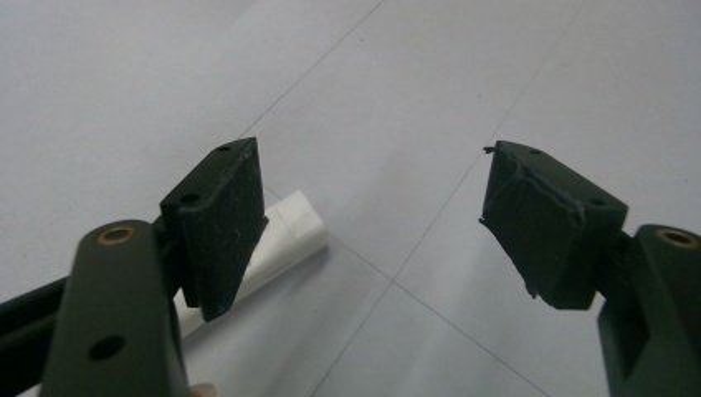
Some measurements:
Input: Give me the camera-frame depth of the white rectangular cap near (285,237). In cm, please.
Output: 12.5
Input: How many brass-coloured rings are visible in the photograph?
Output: Two
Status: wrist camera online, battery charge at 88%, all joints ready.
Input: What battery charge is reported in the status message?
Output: 88%
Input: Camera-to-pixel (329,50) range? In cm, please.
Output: 18.5
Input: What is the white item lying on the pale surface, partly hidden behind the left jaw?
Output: A flat-sided, bar-like object of unclear identity
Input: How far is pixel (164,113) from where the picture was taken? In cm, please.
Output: 16.8
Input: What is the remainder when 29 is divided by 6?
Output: 5
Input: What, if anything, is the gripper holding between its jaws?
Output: Nothing
